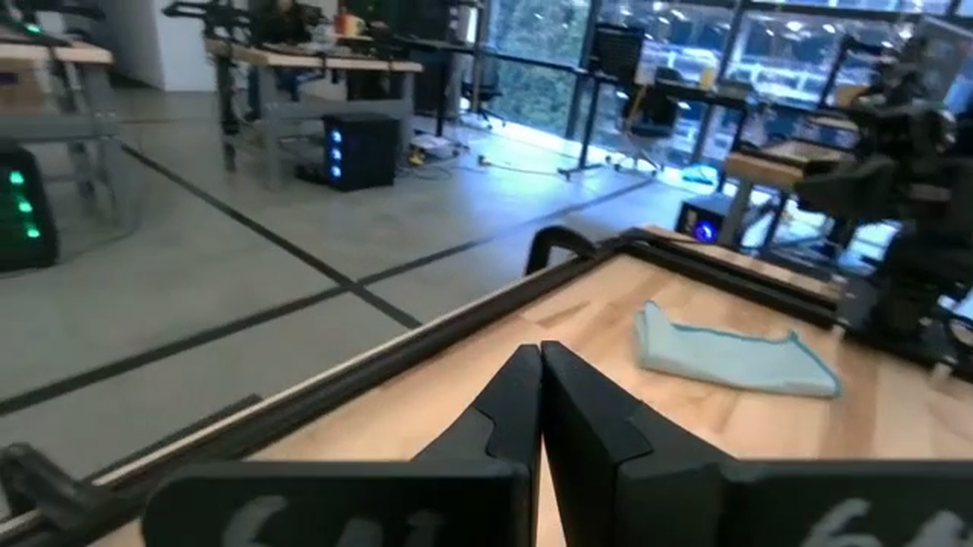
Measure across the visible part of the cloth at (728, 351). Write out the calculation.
Physical size ≈ 20.9 cm
Opposite edges: (637, 333), (835, 374)
Size in the image = √((835 − 637)² + (374 − 333)²) = 202 px
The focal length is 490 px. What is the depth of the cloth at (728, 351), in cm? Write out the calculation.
Distance = focal length × physical size / size in the image = 490 × 20.9 / 202 = 50.7 cm
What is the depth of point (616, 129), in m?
4.61
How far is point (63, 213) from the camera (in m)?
2.46
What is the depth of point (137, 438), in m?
1.31
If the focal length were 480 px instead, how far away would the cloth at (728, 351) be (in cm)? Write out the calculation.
Distance = focal length × physical size / size in the image = 480 × 20.9 / 202 = 49.7 cm
